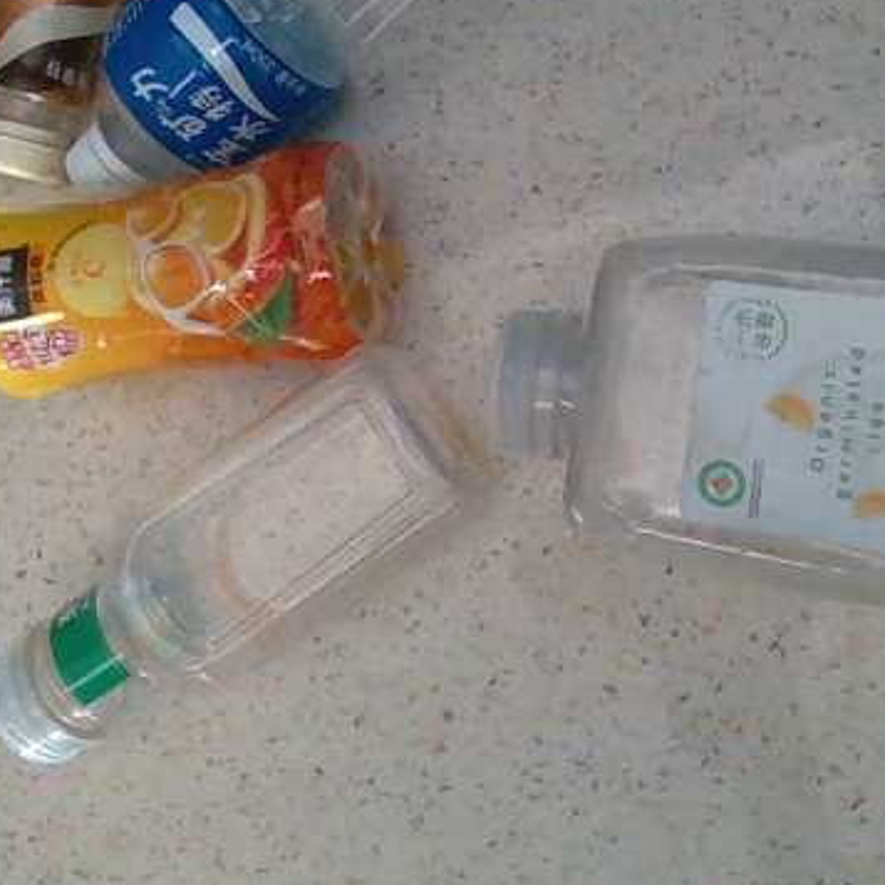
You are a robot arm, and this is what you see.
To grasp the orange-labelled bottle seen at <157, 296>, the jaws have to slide left.
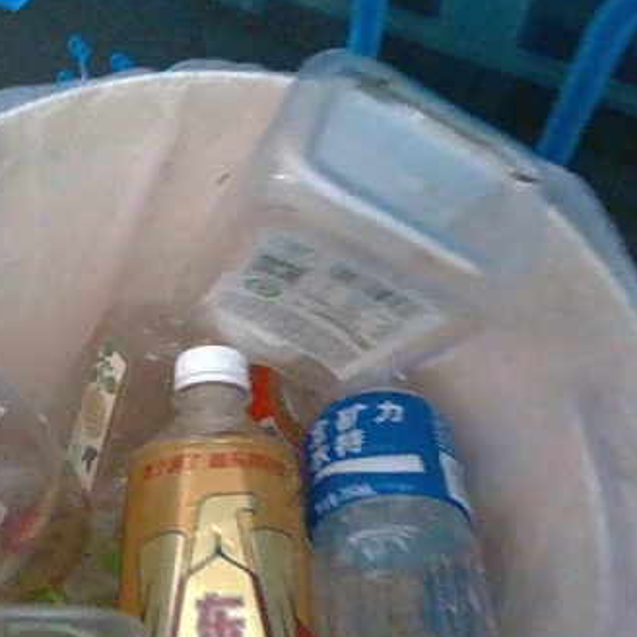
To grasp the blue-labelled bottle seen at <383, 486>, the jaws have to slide right.
